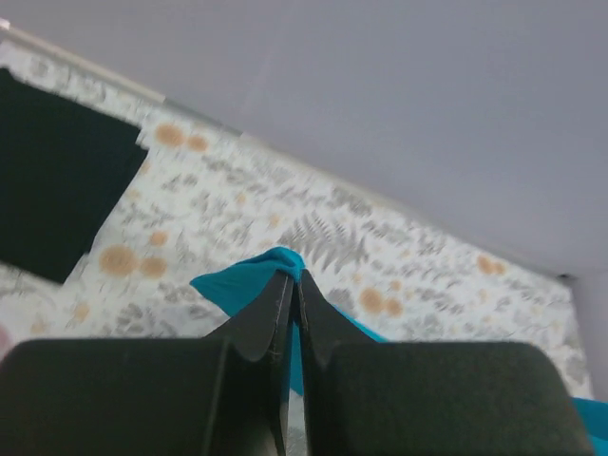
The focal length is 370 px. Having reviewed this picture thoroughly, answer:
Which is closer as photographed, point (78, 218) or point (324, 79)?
point (78, 218)

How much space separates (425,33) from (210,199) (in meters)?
0.341

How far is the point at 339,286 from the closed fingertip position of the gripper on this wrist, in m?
0.416

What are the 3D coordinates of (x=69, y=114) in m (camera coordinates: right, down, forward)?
(-0.284, -0.146, 0.461)

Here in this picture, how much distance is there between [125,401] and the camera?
0.099 feet

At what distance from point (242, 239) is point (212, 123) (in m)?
0.211

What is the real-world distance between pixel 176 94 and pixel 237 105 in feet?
0.309

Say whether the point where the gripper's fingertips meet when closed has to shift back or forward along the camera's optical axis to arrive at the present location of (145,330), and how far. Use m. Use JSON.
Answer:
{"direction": "forward", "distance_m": 0.271}

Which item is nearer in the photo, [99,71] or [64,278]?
[64,278]

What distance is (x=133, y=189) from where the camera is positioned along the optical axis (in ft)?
1.579

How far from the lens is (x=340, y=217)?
0.609 metres

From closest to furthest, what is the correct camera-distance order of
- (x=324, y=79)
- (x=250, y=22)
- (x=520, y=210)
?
(x=250, y=22)
(x=324, y=79)
(x=520, y=210)

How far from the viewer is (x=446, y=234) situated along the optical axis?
705mm

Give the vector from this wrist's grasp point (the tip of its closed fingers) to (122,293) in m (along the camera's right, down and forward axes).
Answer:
(-0.199, 0.053, 0.276)

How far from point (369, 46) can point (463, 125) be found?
0.185m

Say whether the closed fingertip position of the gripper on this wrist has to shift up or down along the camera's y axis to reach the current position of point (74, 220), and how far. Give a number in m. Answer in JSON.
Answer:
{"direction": "up", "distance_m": 0.030}

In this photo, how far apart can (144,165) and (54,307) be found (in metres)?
0.208

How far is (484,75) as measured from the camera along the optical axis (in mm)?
459

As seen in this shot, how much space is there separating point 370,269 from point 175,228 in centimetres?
30.4

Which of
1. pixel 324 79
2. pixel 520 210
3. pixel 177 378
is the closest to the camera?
pixel 177 378

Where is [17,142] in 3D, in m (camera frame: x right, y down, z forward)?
(-0.322, -0.102, 0.425)

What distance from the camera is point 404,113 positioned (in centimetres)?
52.8

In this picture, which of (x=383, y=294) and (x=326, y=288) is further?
(x=383, y=294)

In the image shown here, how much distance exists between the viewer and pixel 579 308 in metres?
0.805

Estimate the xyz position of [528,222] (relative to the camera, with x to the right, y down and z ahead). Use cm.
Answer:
(43.7, -1.6, 69.4)

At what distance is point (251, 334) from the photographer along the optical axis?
8.2cm

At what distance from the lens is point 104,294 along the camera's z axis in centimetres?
41.7
